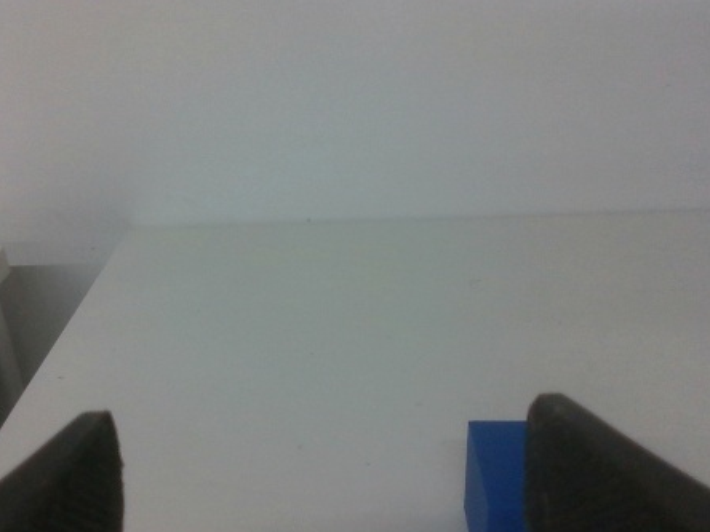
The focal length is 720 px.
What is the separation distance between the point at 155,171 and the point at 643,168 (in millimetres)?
413

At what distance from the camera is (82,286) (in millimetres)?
676

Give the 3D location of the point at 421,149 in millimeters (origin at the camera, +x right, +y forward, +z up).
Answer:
(55, 614, 98)

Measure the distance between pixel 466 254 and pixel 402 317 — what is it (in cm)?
11.1

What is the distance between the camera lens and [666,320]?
0.480 m

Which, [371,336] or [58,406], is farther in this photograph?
[371,336]

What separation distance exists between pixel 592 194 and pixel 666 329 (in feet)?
0.635

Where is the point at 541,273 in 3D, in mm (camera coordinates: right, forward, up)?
(137, 544, -6)

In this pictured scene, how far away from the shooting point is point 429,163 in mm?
620

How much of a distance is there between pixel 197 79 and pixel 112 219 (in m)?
0.154

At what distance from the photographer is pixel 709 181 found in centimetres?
62.9

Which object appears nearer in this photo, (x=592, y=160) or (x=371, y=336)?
(x=371, y=336)

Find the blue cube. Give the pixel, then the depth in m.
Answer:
[494, 488], 0.275 m

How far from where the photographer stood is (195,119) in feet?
1.971

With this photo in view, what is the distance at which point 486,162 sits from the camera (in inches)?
24.40

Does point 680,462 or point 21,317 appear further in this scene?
point 21,317

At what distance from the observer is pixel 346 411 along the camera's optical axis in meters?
0.401

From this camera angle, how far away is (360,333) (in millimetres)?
475
